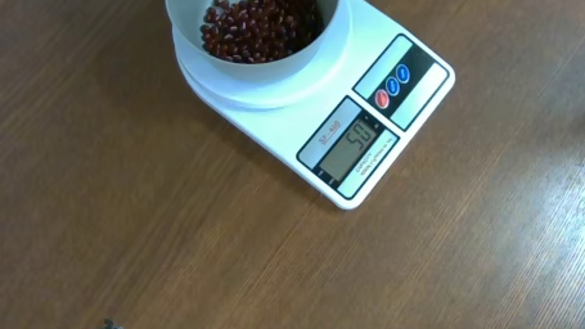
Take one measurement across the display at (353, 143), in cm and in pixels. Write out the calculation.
Actual size ~ 5.1 cm
Opposite edges: (329, 173), (368, 125)
Apparent size = sqrt((368 - 329)**2 + (173 - 125)**2) = 62 px
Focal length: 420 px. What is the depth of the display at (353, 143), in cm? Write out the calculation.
Distance = focal length * actual size / apparent size = 420 * 5.1 / 62 = 34.5 cm
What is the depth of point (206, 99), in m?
0.333
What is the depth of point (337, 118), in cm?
33.3
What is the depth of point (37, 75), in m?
0.361
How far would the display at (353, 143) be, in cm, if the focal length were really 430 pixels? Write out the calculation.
Distance = focal length * actual size / apparent size = 430 * 5.1 / 62 = 35.4 cm
